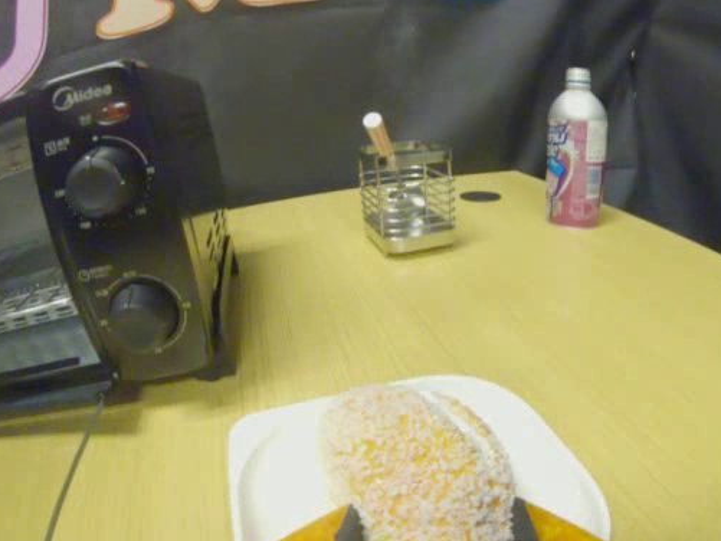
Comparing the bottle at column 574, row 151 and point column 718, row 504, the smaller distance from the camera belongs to point column 718, row 504.
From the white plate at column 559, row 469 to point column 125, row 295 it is 21.5 cm.
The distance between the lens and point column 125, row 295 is 21.1 cm.
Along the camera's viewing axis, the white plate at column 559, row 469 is 15.9 cm out.
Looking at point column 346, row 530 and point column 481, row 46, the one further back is point column 481, row 46.
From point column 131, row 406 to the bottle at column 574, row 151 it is 45.7 cm.
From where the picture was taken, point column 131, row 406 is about 24.8 cm away.
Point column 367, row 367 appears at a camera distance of 26.3 cm.
